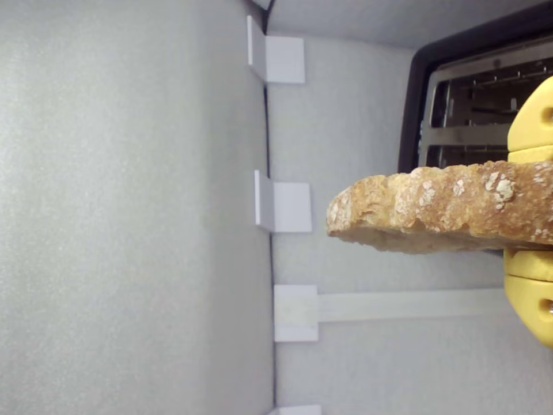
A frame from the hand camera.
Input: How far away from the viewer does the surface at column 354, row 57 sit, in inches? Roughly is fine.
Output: 25 inches
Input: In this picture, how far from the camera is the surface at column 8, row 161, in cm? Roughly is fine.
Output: 44 centimeters
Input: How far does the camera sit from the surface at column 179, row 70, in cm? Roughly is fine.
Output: 51 centimeters
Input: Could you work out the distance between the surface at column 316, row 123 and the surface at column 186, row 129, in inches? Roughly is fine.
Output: 8 inches
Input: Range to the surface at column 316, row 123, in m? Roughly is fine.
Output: 0.61 meters
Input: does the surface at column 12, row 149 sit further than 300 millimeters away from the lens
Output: yes
